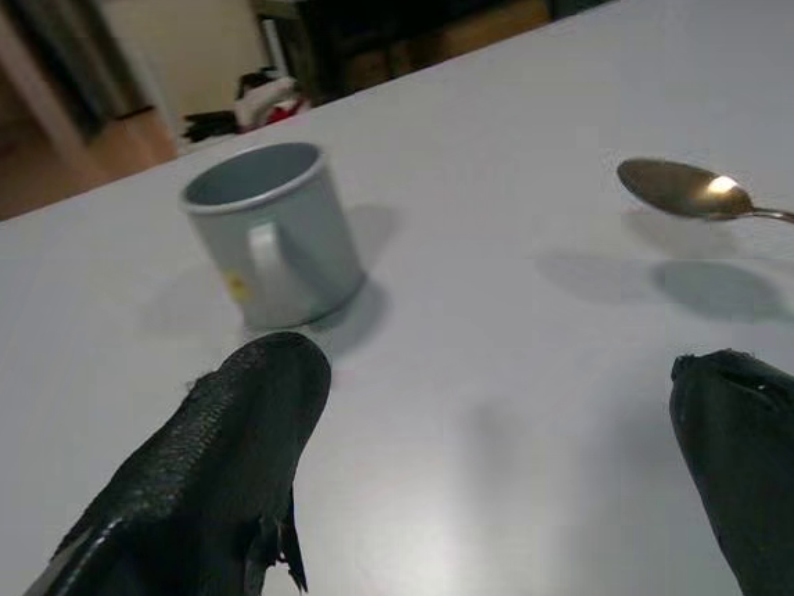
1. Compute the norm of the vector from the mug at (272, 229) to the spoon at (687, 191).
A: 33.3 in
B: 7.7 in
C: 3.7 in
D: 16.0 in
B
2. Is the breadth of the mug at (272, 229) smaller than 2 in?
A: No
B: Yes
A
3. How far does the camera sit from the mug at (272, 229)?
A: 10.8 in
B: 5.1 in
A
